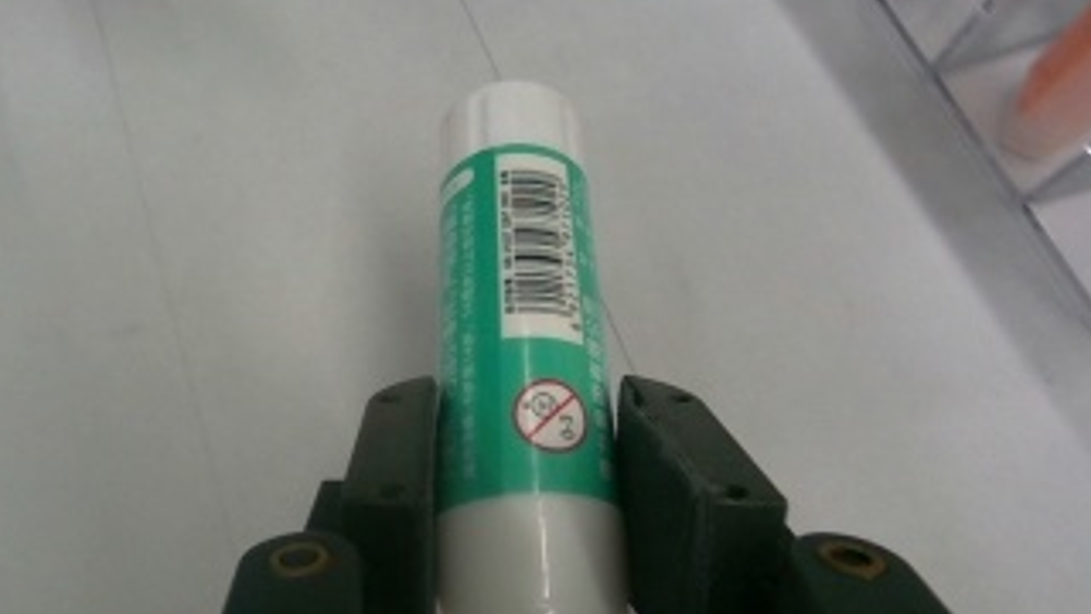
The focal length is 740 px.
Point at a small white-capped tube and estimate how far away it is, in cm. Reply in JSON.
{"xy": [502, 527], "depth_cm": 7.8}
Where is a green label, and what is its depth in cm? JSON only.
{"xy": [526, 428], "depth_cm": 8.2}
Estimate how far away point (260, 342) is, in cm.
16.3
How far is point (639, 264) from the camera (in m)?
0.170
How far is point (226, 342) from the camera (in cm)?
16.3
